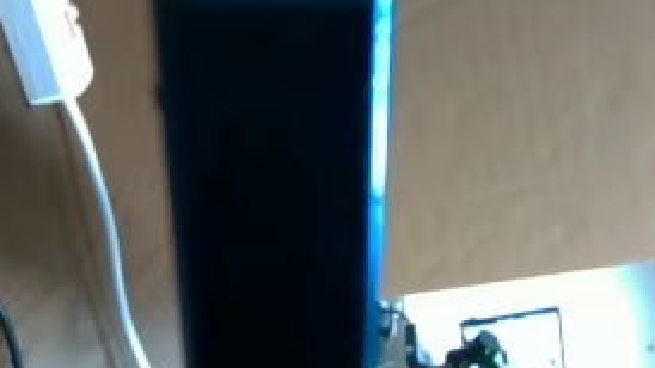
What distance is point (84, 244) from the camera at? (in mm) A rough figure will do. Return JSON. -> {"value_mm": 512}
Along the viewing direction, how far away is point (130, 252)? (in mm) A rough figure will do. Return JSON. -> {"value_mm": 578}
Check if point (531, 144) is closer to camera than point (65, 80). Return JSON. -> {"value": false}
